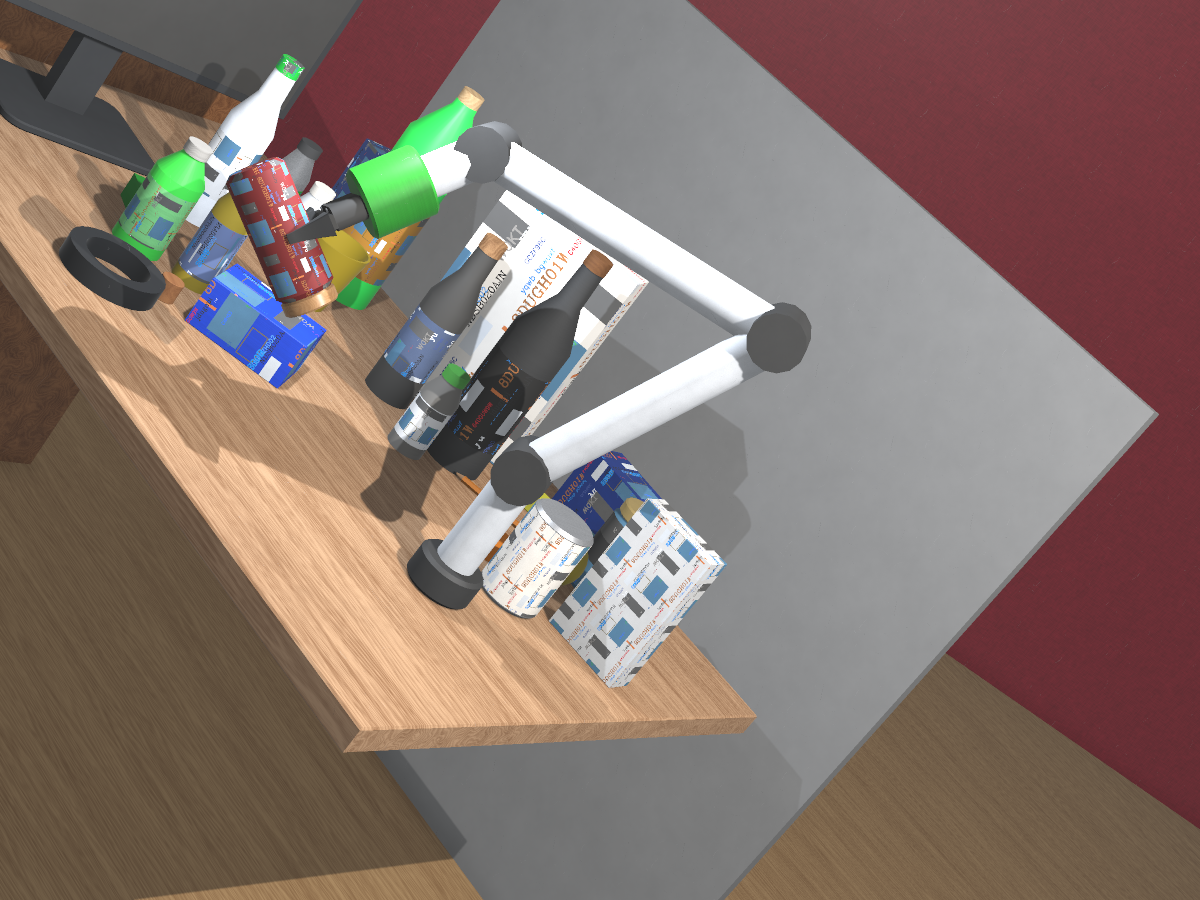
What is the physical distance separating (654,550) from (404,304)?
1.101m

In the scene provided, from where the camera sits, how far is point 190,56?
232.3cm

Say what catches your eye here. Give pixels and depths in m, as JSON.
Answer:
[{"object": "bottle", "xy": [211, 246], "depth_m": 2.087}]

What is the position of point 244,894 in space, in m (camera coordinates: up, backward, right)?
(-0.566, -2.388, -0.453)

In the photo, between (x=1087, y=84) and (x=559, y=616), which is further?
(x=1087, y=84)

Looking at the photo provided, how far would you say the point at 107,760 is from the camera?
2432 mm

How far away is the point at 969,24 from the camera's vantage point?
456.6 cm

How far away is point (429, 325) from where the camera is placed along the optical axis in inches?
85.48

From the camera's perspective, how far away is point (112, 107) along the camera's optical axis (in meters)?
2.401

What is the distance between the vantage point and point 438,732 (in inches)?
65.84

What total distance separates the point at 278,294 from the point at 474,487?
41.5 centimetres

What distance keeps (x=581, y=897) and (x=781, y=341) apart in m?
1.172

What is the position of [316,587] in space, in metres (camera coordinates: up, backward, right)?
(-0.127, -1.729, -0.261)

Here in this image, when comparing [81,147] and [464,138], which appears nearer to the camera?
[464,138]

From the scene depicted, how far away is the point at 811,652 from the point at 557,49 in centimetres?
99.0

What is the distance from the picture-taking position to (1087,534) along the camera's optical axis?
16.532 ft

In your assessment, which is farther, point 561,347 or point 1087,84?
point 1087,84

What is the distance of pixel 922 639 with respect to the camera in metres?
2.391
